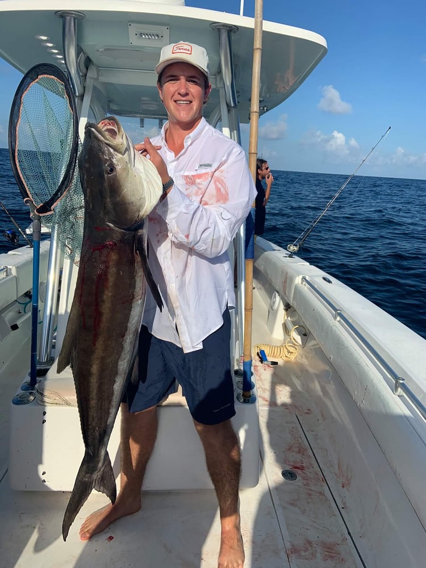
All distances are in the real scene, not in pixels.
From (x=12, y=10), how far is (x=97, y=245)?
191 cm

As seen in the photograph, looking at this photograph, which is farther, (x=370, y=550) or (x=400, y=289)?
(x=400, y=289)

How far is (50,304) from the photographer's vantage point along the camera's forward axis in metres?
3.00

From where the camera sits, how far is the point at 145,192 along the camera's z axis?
1.63 meters

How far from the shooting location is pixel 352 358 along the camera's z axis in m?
2.89

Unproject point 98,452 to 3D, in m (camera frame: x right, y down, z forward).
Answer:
(-0.57, 0.84, 2.02)

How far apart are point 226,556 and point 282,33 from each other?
10.6ft

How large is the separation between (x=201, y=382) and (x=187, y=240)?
0.85m

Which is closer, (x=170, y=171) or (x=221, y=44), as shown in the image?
(x=170, y=171)

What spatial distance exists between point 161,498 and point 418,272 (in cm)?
1082

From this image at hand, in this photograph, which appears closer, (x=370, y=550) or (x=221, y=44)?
(x=370, y=550)

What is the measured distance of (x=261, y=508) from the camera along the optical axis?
8.71 feet

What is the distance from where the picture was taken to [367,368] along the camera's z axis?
8.78 ft

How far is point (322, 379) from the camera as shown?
3.78 meters

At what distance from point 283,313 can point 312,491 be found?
2.80m

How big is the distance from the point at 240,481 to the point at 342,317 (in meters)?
1.57

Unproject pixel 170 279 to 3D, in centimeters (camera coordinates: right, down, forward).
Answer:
(-22, -3, 210)

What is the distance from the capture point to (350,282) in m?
10.6

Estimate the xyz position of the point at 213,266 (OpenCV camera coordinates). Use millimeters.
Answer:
(5, -96, 2154)

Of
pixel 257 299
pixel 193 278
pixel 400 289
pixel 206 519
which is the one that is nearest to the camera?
pixel 193 278

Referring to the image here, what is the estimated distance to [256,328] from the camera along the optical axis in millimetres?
5645

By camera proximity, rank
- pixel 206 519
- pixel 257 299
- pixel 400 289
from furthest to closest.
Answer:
pixel 400 289, pixel 257 299, pixel 206 519

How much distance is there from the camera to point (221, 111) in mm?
3369
